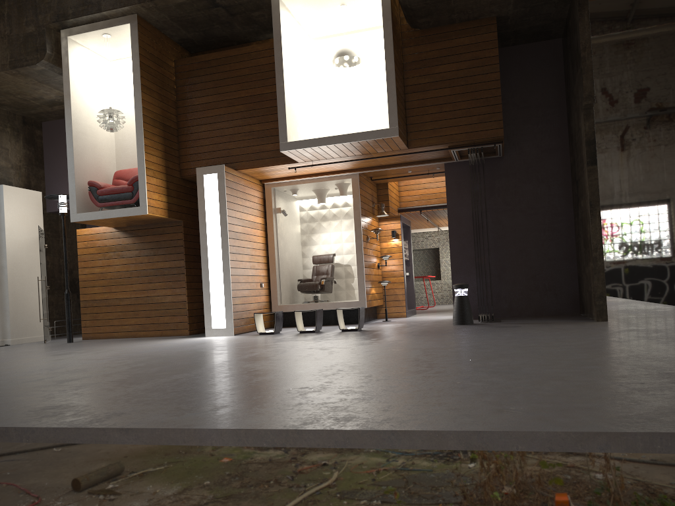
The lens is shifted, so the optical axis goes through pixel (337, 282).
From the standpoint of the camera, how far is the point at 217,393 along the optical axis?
4.19 meters

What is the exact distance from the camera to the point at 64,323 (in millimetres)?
14065

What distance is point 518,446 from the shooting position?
8.69 ft

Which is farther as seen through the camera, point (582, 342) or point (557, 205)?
point (557, 205)

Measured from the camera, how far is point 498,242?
11.0 meters

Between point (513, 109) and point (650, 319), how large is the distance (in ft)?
15.2

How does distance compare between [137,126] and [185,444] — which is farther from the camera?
[137,126]

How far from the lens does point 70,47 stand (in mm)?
10665

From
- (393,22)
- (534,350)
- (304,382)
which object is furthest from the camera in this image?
(393,22)

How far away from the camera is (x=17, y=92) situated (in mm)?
11781

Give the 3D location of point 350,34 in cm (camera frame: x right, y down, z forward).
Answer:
(25, -473, 1115)

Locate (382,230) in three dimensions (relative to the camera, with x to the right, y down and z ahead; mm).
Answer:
(932, -1072, 12050)

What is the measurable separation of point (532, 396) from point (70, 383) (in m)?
3.96

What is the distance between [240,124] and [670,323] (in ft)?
25.7

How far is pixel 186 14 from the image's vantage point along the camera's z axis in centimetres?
1036

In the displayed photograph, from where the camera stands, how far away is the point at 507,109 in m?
11.0

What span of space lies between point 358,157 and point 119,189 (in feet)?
14.2

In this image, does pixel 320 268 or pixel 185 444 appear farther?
pixel 320 268

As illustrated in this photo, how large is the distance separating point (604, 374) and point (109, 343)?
8665 millimetres

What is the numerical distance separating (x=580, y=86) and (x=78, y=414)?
832 centimetres

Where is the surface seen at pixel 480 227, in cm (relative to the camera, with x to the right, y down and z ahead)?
(264, -100, 1074)

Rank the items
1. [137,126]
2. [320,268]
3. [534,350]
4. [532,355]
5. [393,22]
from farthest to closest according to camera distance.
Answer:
[320,268], [137,126], [393,22], [534,350], [532,355]

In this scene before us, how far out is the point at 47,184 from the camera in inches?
540
